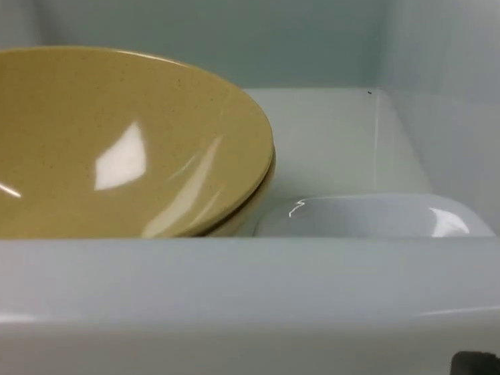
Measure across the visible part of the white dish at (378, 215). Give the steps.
Real size ≈ 11.2 cm
Edge pixels: (265, 216), (478, 216)
Size in the image = 478 − 265 = 213 px
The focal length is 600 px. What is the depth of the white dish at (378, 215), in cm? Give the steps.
Distance = focal length × real size / size in the image = 600 × 11.2 / 213 = 31.5 cm
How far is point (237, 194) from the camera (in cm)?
26.3
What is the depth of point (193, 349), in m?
0.13
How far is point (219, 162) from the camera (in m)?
0.34
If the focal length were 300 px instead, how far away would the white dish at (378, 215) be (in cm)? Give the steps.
Distance = focal length × real size / size in the image = 300 × 11.2 / 213 = 15.8 cm
